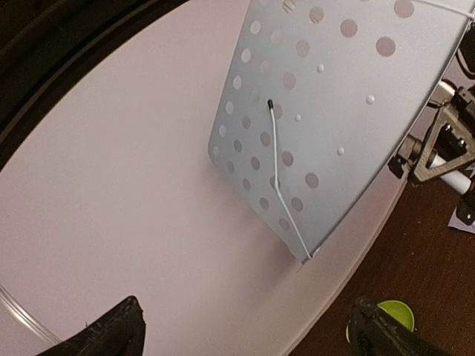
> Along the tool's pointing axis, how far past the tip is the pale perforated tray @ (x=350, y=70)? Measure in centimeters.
17.3 cm
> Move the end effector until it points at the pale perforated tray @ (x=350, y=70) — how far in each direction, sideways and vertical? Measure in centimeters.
right 9.9 cm, up 10.2 cm
